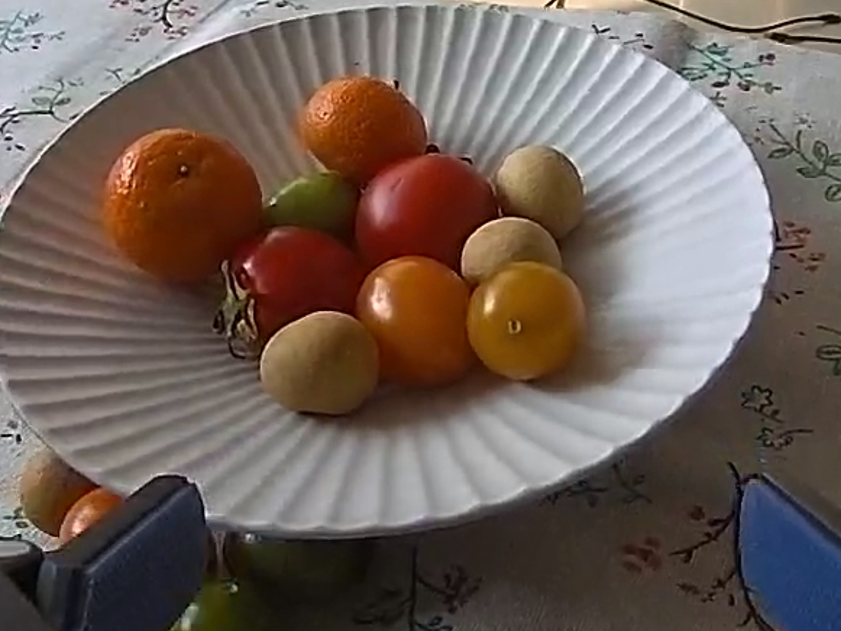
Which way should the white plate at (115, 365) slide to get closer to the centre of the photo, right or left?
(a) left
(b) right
(b) right
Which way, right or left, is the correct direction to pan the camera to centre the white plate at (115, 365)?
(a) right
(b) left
(b) left
